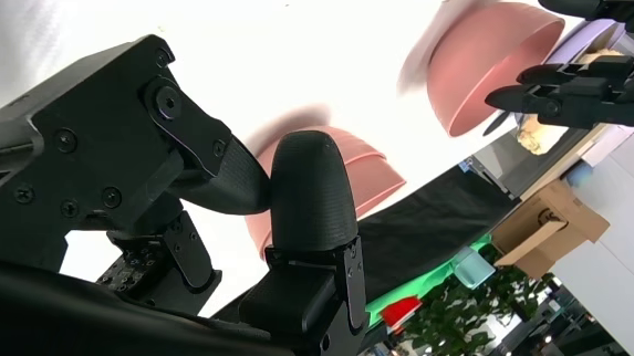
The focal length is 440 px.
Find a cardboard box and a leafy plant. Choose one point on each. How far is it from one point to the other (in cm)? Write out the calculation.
Cardboard box: pixel (552, 223), depth: about 184.4 cm
Leafy plant: pixel (454, 310), depth: about 361.1 cm
Offset across the image: about 65.5 cm
Depth offset = 361.1 - 184.4 = 176.7 cm
Distance = sqrt(offset across the image^2 + depth offset^2) = sqrt(65.5^2 + 176.7^2) = 188.4 cm
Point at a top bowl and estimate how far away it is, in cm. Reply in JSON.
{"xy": [480, 58], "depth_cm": 32.3}
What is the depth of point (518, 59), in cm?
39.2
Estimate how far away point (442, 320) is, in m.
3.617
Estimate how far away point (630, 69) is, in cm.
28.3
